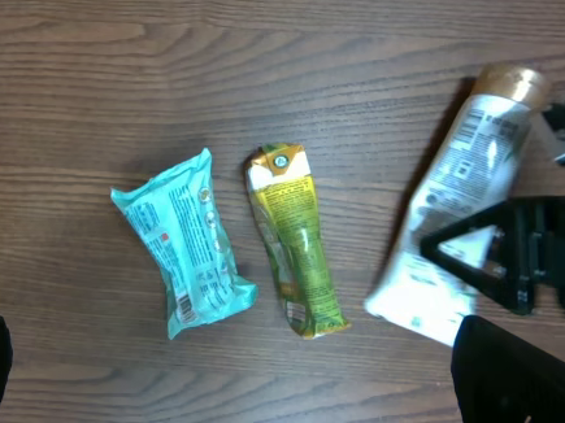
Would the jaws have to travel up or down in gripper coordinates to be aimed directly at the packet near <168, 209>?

down

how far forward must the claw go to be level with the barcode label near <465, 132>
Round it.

roughly 23 centimetres

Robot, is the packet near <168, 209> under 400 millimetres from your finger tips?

yes

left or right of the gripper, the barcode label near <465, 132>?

right

